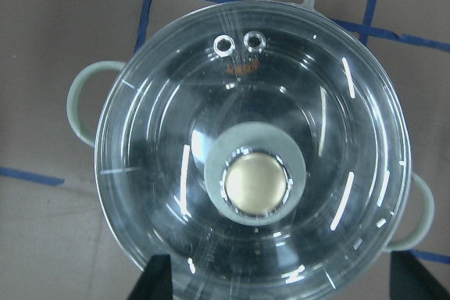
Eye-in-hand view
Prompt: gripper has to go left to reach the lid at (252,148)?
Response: yes

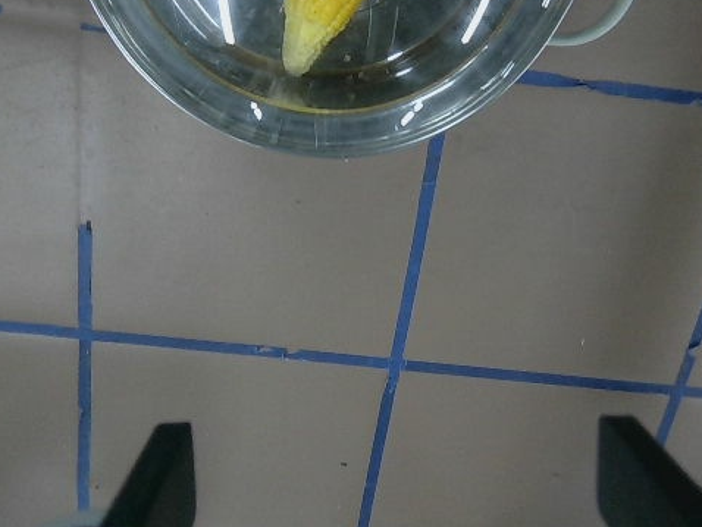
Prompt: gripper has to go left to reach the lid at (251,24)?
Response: yes

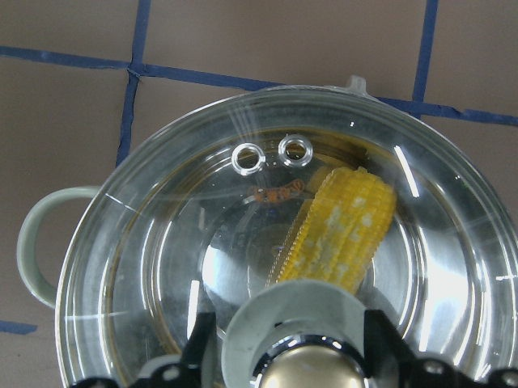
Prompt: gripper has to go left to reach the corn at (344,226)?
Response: no

